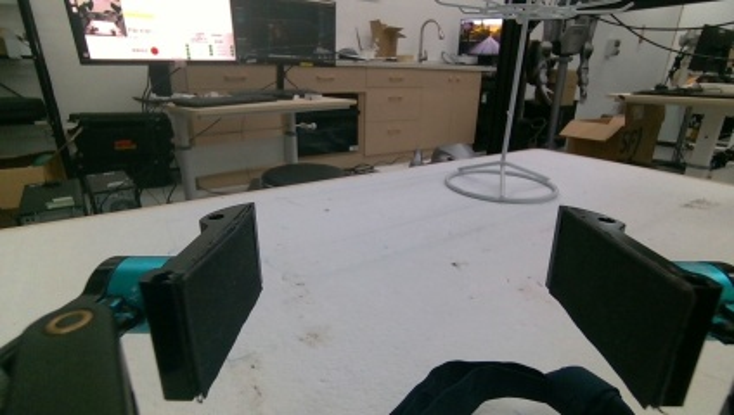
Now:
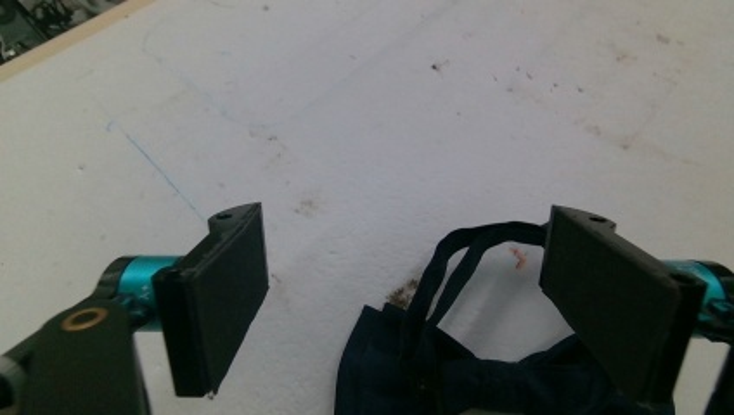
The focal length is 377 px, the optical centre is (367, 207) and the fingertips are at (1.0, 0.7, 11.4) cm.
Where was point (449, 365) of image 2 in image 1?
out of view
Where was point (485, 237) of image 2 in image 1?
[482, 374]
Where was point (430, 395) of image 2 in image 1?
out of view
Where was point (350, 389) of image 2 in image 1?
out of view
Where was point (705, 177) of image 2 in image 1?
out of view
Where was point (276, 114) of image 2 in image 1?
[309, 270]
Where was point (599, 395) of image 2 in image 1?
out of view
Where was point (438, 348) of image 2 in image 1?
out of view
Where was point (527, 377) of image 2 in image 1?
out of view
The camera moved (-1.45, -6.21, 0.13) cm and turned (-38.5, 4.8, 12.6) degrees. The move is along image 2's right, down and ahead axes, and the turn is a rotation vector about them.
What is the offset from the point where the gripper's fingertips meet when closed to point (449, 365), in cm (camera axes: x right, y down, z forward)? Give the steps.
Same point in image 1: out of view, so can't triangulate
Depth ~ 13.7 cm
Right of the camera = (x - centre x) * depth / focal length = (449 - 367) * 13.7 / 377 = 3.0 cm
Down from the camera = (y - centre y) * depth / focal length = (365 - 207) * 13.7 / 377 = 5.7 cm
From the fingertips = (right, down, depth) - fingertips = (3.0, 5.7, 13.7) - (1.0, 0.7, 11.4) = (2.0, 5.0, 2.3) cm
Between the fingers? no
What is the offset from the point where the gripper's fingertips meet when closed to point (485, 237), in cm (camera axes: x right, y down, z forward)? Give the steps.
Same point in image 1: (482, 374)
Lens distortion: small
Without the rotation = (482, 374) rotated by (38.5, -4.8, -12.6) degrees = (448, 86)
Parallax in y = 86 - 237 = -151 px
Pixels from centre = 86 - 207 = -121 px
Depth = (focal length * move down - pixels from centre * move ahead) / parallax = (377 * (-6.21) - (-121) * 0.13) / (-151) = (-2341.17 - (-15.73)) / (-151) = -2325.44 / (-151) = 15.4 cm
Right of the camera = (x - centre x) * depth / focal length = (485 - 367) * 15.4 / 377 = 4.8 cm
Down from the camera = (y - centre y) * depth / focal length = (237 - 207) * 15.4 / 377 = 1.2 cm
From the fingertips = (right, down, depth) - fingertips = (4.8, 1.2, 15.4) - (1.0, 0.7, 11.4) = (3.8, 0.5, 4.0) cm
Between the fingers? no
